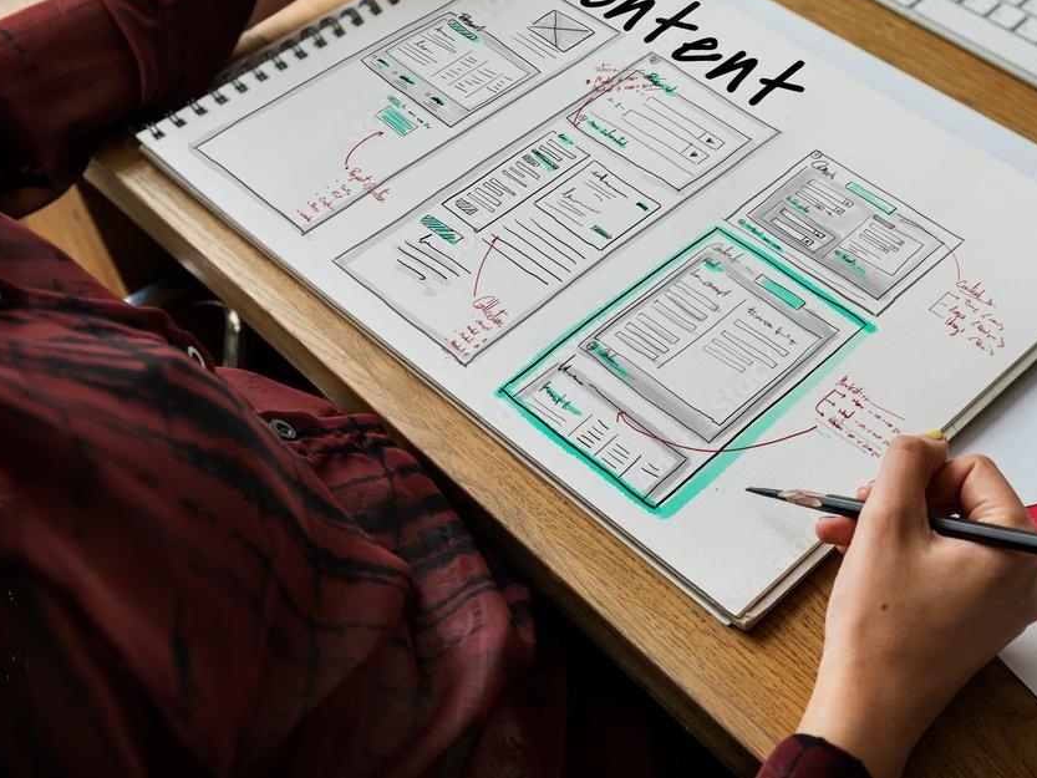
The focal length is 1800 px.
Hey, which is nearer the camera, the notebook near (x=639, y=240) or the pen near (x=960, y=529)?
the pen

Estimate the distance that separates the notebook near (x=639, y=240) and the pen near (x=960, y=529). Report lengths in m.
about 0.206 meters

